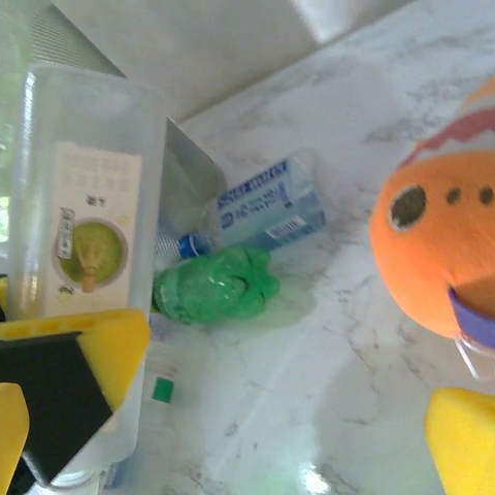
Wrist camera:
(1) From the camera's view, which side of the green bottle at (x=227, y=284) faces away from the plush orange fish, right or left, so a sideways reach there won't hit the plush orange fish?
Solution: Left.
(2) In a horizontally flipped copy of this image, which side of the plush orange fish would the green bottle at (x=227, y=284) be on, right or left?
Solution: Right.
(3) If the two objects were actually the same size, which would look bigger in the image, the green bottle at (x=227, y=284) or the plush orange fish?
Solution: The plush orange fish.
